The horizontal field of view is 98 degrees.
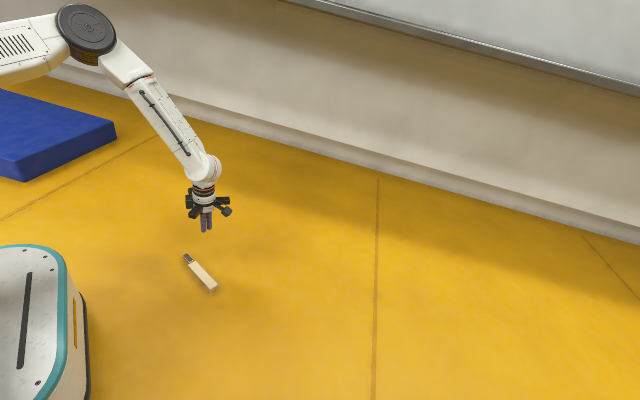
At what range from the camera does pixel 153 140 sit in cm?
175.6

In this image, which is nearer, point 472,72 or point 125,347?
point 125,347

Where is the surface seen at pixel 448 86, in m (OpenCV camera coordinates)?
(0.672, -0.594, 1.446)

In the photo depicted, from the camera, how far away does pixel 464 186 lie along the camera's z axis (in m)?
2.036

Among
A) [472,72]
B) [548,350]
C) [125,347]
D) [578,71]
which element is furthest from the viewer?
[472,72]

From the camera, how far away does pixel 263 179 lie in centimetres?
167.4

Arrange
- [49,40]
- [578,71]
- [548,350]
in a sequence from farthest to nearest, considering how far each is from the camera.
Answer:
[548,350], [578,71], [49,40]

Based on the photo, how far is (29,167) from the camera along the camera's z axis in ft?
4.068

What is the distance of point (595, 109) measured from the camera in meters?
1.383

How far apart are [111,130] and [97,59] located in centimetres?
117.3

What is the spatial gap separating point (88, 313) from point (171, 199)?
0.609 metres

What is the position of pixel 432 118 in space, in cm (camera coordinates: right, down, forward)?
(63.0, -45.6, 154.8)

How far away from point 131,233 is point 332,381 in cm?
97.3

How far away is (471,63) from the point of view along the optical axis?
137.2 cm

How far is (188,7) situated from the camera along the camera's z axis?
4.809 feet

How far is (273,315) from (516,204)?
77.13 inches

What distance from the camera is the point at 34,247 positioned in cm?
73.5

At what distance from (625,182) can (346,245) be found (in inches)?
63.80

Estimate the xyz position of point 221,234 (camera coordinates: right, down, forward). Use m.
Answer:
(-0.447, 0.156, 1.254)

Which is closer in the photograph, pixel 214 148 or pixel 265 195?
pixel 265 195

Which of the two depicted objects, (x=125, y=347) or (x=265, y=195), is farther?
(x=265, y=195)

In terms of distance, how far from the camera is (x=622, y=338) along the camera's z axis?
127.5cm

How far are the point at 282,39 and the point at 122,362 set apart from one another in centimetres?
152.5
